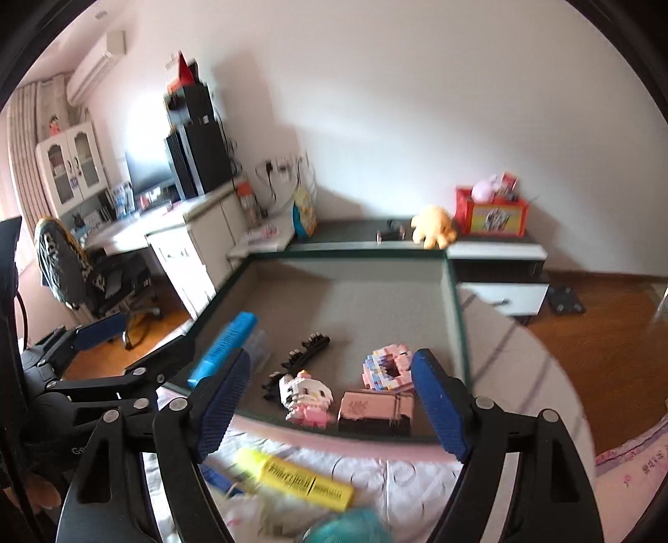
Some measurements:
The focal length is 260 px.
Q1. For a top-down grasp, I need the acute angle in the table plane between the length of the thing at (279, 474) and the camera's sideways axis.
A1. around 18 degrees

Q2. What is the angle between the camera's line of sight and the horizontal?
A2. around 35 degrees

